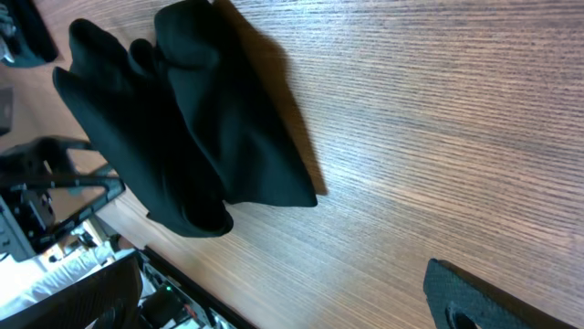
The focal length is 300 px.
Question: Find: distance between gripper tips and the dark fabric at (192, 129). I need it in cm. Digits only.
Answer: 12.4

